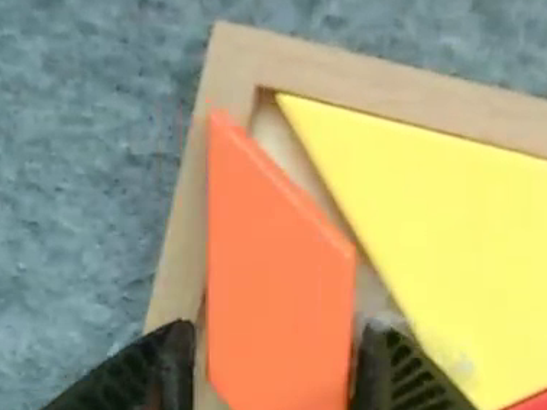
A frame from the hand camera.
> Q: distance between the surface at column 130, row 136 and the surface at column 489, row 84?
Approximately 7 centimeters.
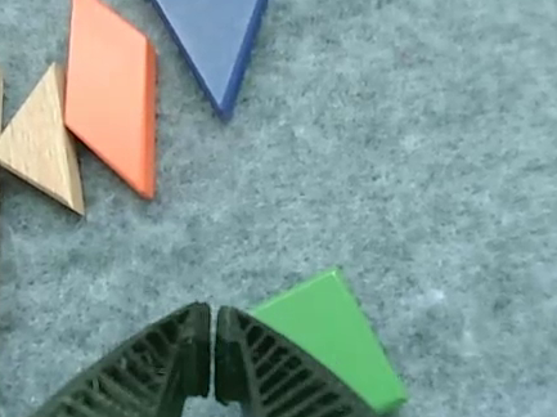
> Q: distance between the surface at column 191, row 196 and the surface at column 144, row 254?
Approximately 2 centimeters.
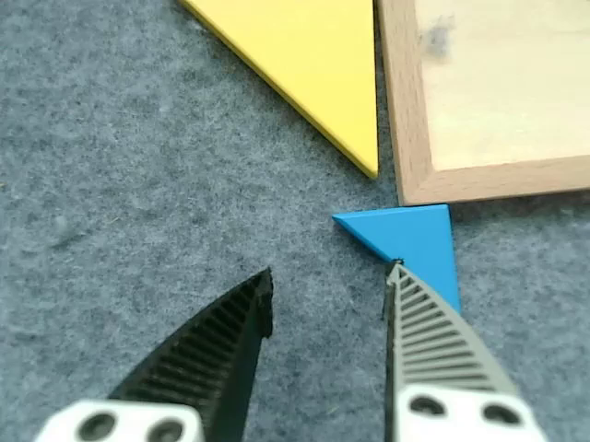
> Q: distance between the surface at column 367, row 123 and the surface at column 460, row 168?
Approximately 3 centimeters.
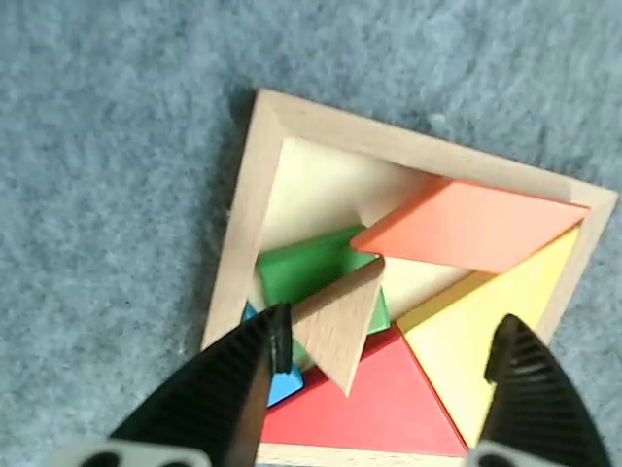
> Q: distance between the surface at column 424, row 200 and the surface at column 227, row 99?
Approximately 6 centimeters.
